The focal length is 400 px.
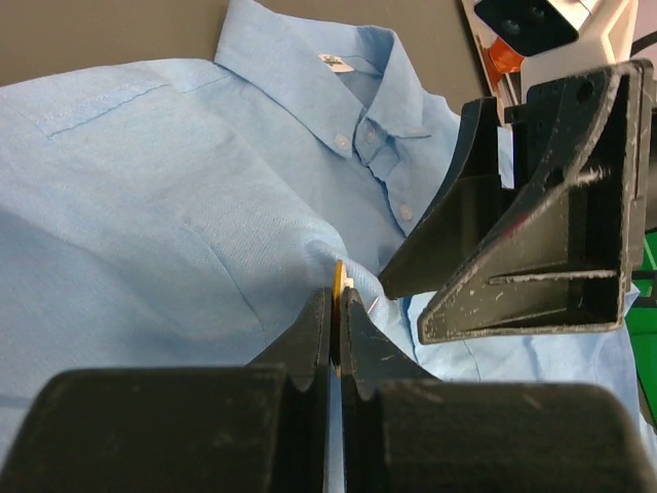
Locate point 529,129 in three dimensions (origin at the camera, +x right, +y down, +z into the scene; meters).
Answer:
(0.096, -0.057, 0.195)

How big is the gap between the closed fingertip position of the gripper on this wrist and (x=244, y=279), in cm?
3.8

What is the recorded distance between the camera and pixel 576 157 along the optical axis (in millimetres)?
144

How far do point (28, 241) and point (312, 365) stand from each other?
0.396ft

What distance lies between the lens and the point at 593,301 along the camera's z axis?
164mm

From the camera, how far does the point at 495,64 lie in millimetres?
497

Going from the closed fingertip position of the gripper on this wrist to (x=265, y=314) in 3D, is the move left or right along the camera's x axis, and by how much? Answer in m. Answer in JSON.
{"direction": "left", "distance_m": 0.029}

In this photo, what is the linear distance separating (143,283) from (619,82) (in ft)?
0.61

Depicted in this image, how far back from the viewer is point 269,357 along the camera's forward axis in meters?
0.08

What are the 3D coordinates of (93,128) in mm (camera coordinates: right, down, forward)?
(-100, -49, 166)

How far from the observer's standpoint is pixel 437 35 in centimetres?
43.6

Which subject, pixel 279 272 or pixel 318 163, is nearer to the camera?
pixel 279 272

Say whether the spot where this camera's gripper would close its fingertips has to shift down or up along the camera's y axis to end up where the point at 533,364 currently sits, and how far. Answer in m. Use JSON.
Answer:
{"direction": "down", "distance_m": 0.087}

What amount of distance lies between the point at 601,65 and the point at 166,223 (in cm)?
19.3

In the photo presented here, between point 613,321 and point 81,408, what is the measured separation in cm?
18.2

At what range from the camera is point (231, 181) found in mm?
176

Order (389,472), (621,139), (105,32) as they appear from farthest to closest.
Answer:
(105,32) → (621,139) → (389,472)

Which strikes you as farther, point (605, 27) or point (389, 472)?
point (605, 27)

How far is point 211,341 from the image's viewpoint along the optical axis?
0.16 meters

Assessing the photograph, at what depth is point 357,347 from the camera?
0.293 ft

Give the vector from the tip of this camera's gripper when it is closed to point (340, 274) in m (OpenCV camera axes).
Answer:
(0.001, -0.009, -0.007)

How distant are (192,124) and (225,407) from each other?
0.604 ft

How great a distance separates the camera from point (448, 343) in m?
0.30

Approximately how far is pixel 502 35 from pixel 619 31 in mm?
51

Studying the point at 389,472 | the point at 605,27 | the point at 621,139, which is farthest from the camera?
the point at 605,27

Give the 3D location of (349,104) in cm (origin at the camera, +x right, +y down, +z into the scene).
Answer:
(1.0, -9.4, 26.3)

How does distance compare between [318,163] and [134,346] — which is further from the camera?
[318,163]
